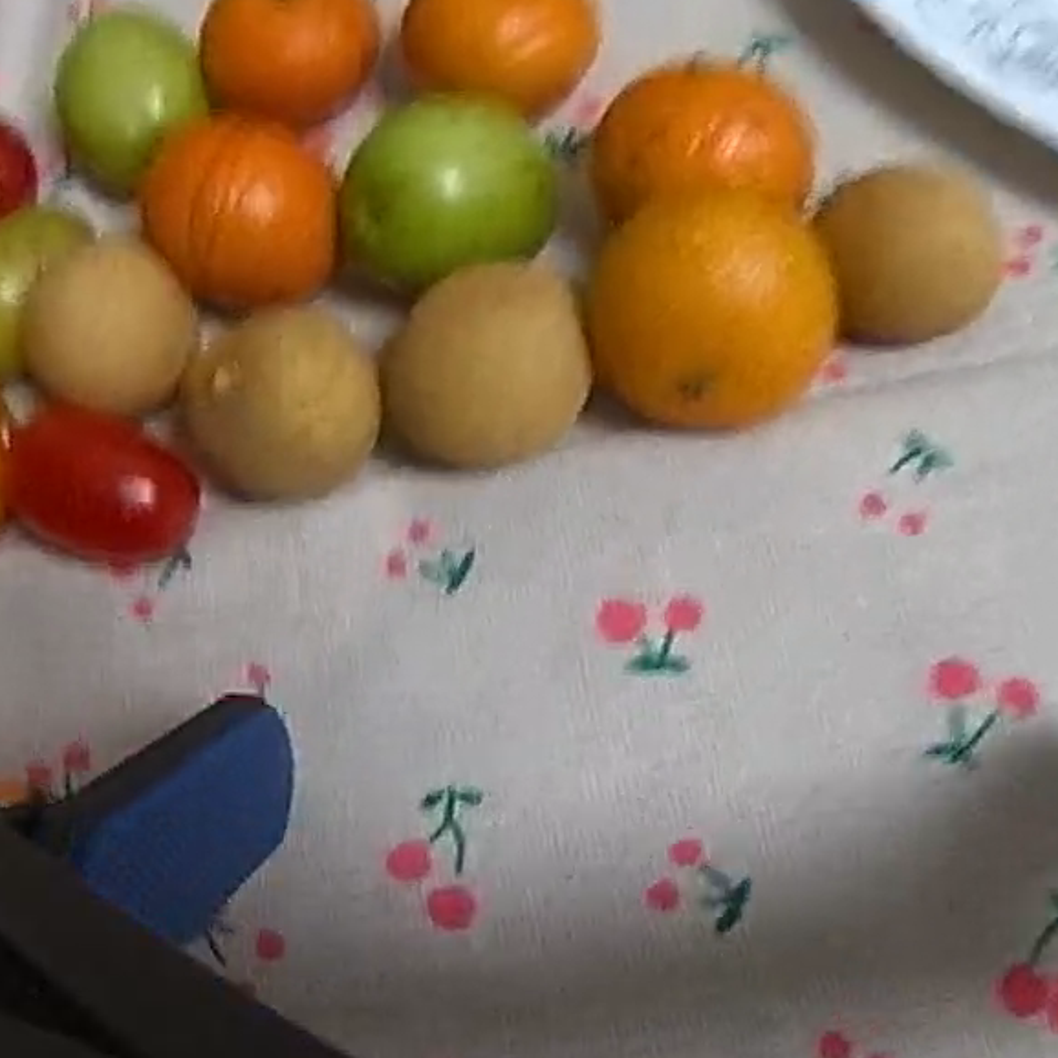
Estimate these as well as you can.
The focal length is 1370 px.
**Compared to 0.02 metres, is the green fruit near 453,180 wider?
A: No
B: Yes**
B

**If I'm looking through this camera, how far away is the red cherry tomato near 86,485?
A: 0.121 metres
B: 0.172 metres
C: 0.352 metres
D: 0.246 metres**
B

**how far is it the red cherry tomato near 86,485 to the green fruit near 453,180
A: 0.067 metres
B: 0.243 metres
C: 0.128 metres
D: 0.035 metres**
A

